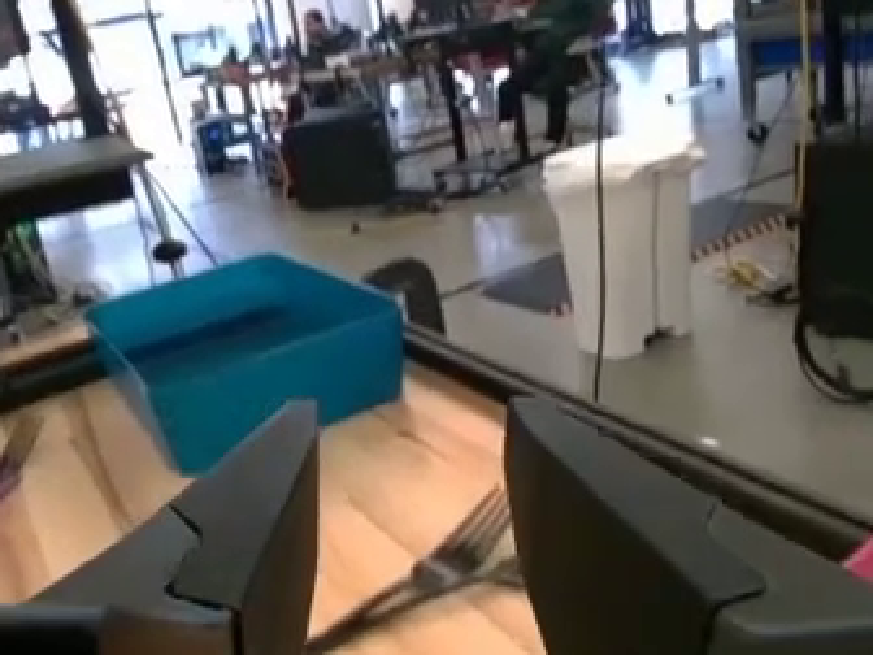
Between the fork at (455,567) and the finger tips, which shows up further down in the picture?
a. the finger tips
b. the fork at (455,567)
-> b
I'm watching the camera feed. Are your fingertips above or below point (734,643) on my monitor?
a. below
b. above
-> b
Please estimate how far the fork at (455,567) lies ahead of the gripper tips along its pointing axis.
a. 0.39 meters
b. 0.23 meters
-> b
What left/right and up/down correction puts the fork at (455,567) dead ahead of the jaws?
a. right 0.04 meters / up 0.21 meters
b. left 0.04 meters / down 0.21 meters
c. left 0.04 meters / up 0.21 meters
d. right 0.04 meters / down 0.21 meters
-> d
